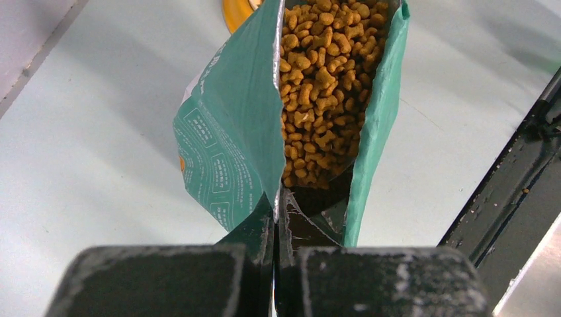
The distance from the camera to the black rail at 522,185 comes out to 45.0 centimeters.
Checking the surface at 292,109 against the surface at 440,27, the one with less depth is the surface at 292,109.
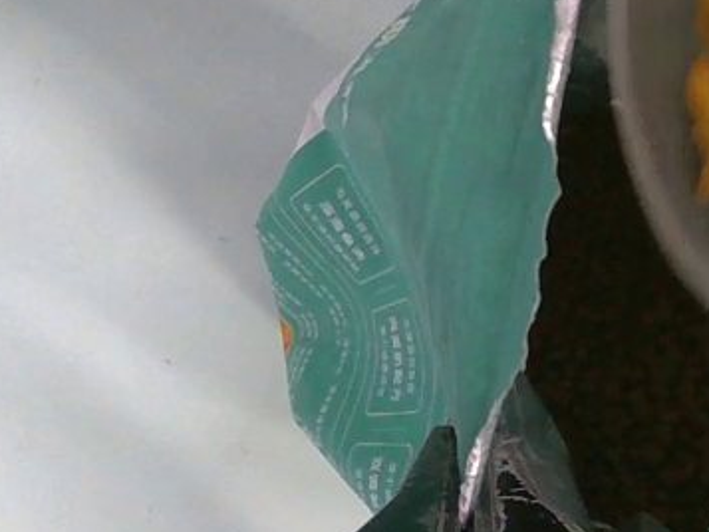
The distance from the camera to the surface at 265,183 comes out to 49.2 centimeters.
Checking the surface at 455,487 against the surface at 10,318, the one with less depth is the surface at 455,487.
